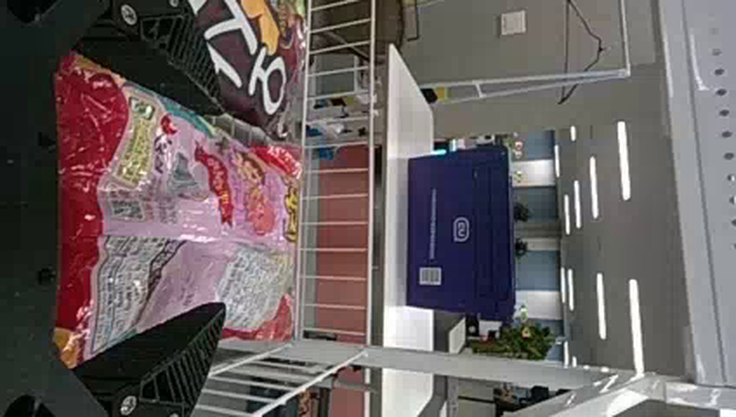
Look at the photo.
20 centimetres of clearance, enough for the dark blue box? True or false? false
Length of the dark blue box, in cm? 49.6 centimetres
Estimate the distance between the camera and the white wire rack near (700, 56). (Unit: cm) 28.2 centimetres
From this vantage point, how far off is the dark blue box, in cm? 117.2 centimetres
